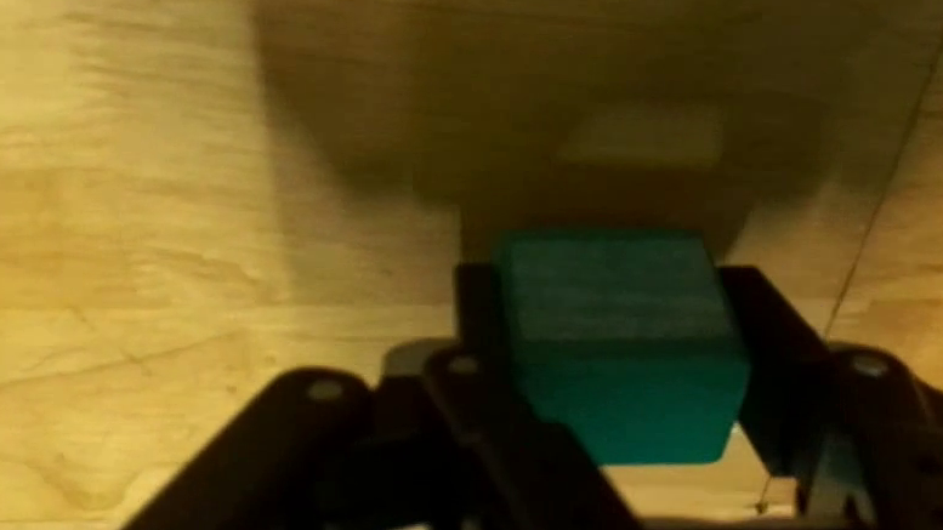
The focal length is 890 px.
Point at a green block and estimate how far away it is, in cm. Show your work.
Pixel: (628, 346)
Edges: (508, 350), (745, 345)
Span in pixels = sqrt((745 - 508)^2 + (350 - 345)^2) = 237 px
Actual span: about 3.5 cm
Depth = focal length * actual span / span in pixels = 890 * 3.5 / 237 = 13.1 cm
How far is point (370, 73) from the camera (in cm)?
14.0
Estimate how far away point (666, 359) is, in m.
0.130
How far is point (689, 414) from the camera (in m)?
0.136
